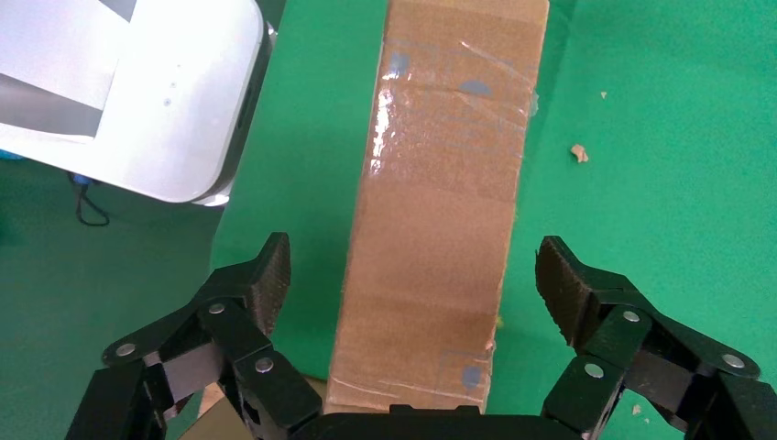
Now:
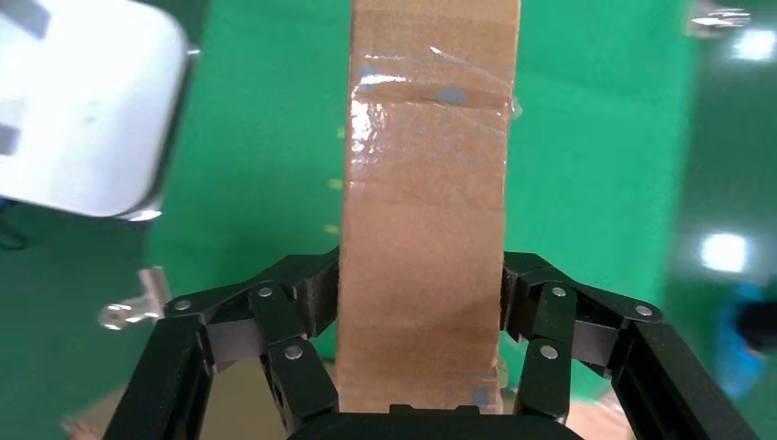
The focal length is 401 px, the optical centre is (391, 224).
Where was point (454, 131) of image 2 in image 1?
moved
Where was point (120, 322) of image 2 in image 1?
hidden
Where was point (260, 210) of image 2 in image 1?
[338, 211]
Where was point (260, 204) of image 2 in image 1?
[339, 205]
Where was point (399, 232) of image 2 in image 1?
moved
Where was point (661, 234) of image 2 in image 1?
out of view
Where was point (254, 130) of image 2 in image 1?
[336, 119]
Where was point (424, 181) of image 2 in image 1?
moved
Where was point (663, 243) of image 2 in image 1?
out of view
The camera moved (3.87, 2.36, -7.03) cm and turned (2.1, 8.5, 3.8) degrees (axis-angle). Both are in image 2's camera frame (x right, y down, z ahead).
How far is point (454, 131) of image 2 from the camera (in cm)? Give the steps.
Same point in image 1: it moved, so can't triangulate
Depth by eye ≈ 12.0 cm
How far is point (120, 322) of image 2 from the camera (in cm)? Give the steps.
Same point in image 1: hidden, so can't triangulate
Depth by eye ≈ 43.2 cm
